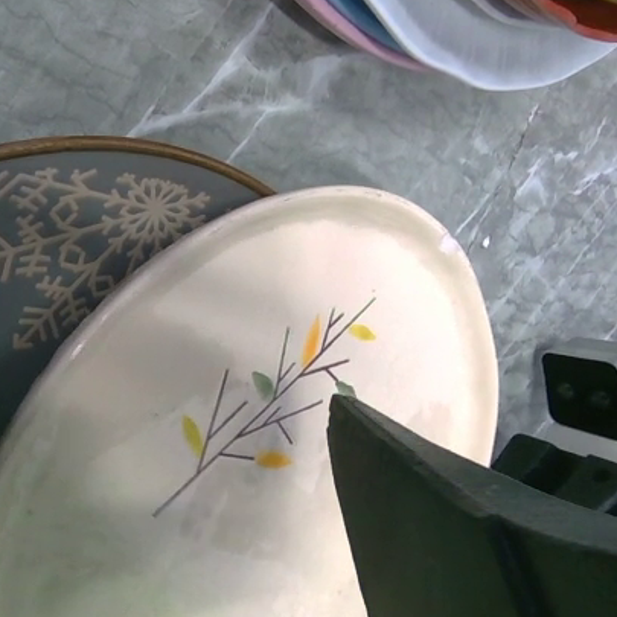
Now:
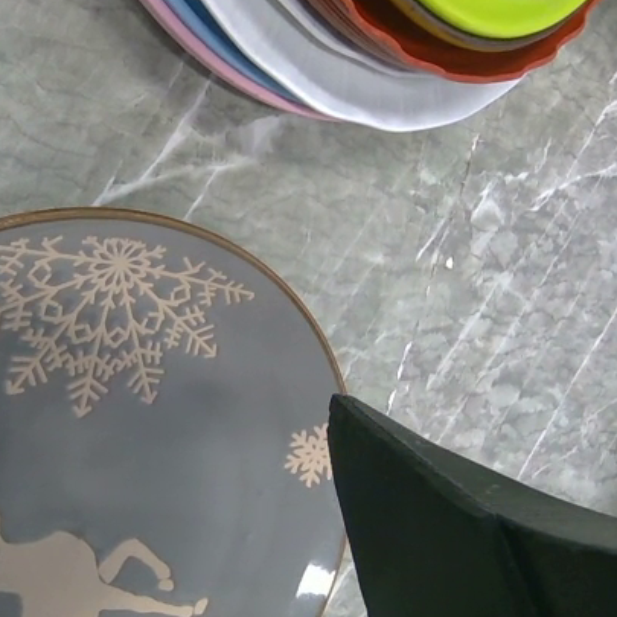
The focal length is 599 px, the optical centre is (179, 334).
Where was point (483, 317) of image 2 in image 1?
[508, 302]
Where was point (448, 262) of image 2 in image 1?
[485, 241]
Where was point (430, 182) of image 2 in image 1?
[482, 151]
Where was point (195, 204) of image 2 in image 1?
[239, 148]
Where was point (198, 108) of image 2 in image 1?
[256, 35]
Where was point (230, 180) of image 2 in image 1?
[280, 124]
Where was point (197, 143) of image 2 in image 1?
[250, 77]
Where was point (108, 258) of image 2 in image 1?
[144, 201]
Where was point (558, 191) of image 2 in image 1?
[602, 175]
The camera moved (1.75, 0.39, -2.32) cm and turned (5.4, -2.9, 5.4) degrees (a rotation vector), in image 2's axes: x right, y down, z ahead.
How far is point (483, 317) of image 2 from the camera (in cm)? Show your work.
In image 1: (508, 302)
Lens distortion: small
Without the rotation = (508, 302) rotated by (-5.4, 2.9, -5.4) degrees = (546, 325)
Shift in x = 546 - 483 = 63 px
Pixels from centre = 546 - 179 = 367 px
Depth = (focal length * move right - pixels from centre * move ahead) / shift = (599 * 1.75 - 367 * (-2.32)) / 63 = (1048.25 - (-851.44)) / 63 = 1899.69 / 63 = 30.2 cm
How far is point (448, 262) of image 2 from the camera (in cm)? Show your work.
In image 1: (485, 241)
Lens distortion: small
Without the rotation = (485, 241) rotated by (-5.4, 2.9, -5.4) degrees = (512, 266)
Shift in x = 512 - 448 = 64 px
Pixels from centre = 512 - 179 = 333 px
Depth = (focal length * move right - pixels from centre * move ahead) / shift = (599 * 1.75 - 333 * (-2.32)) / 64 = (1048.25 - (-772.56)) / 64 = 1820.81 / 64 = 28.5 cm
